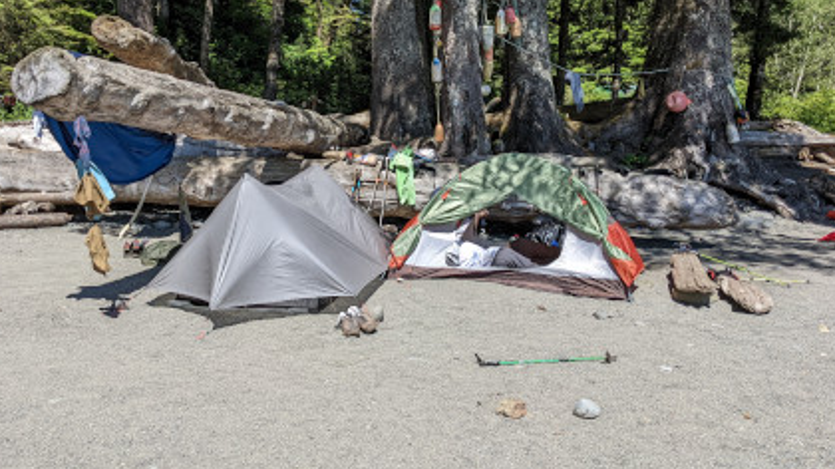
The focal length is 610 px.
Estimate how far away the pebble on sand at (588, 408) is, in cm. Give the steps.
Edges: (572, 410), (601, 410)
Physical size ~ 17.8 cm
Size in the image = 601 - 572 = 29 px
Distance = focal length * physical size / size in the image = 610 * 17.8 / 29 = 374.4 cm
